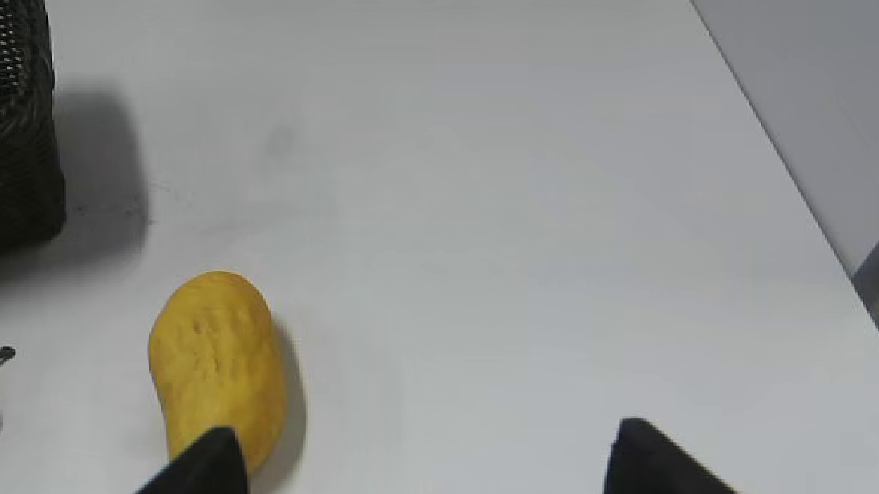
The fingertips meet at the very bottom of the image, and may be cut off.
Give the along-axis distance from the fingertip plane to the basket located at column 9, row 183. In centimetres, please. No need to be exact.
Approximately 31 centimeters
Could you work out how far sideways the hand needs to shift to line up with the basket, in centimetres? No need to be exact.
Left 22 centimeters
